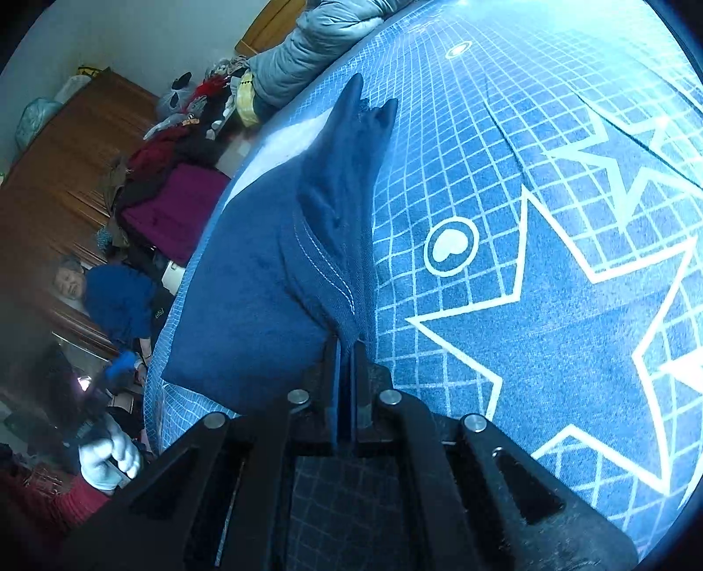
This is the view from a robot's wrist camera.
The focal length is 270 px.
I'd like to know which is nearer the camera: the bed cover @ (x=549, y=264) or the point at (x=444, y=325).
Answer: the bed cover @ (x=549, y=264)
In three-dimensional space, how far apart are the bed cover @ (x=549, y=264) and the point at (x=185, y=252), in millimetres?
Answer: 1405 mm
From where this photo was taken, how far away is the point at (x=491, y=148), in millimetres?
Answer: 109 mm
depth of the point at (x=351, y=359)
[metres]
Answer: 0.104 m
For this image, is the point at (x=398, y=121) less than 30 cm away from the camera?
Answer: yes
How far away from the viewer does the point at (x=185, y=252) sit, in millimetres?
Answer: 1160 mm
